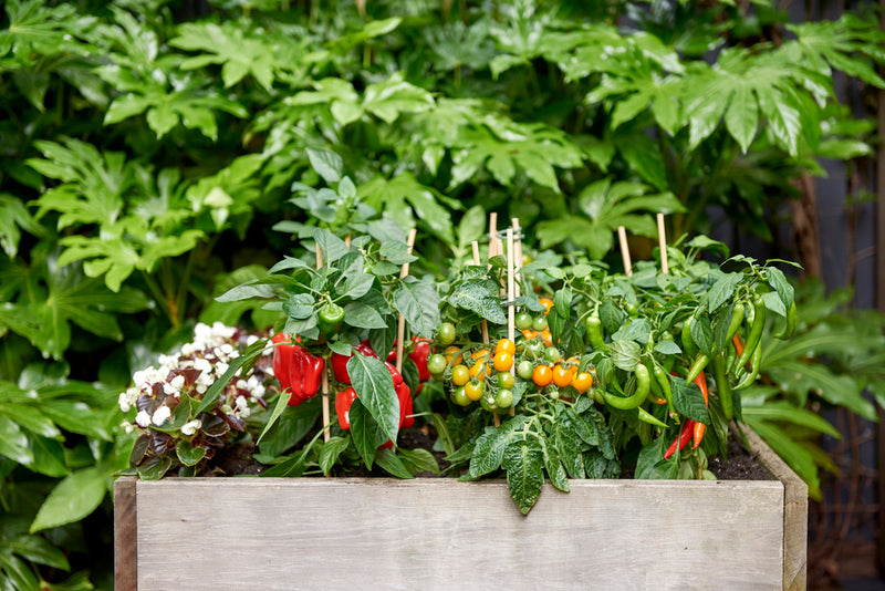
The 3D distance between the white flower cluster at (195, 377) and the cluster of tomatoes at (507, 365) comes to 43.8 cm.
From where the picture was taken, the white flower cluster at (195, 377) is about 114.7 cm away.
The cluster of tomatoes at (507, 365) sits 102.9 cm from the camera.
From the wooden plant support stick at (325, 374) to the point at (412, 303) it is 15.7 cm.
